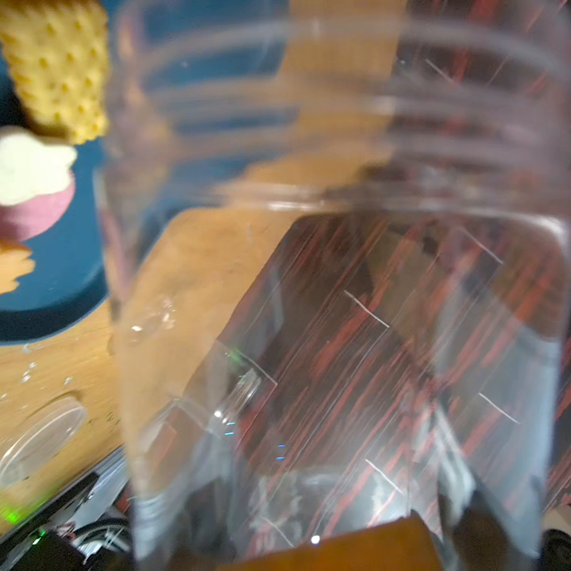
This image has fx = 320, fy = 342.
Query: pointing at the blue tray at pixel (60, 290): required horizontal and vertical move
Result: left 15.6 centimetres; up 0.4 centimetres
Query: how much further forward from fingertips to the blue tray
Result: 10.2 centimetres
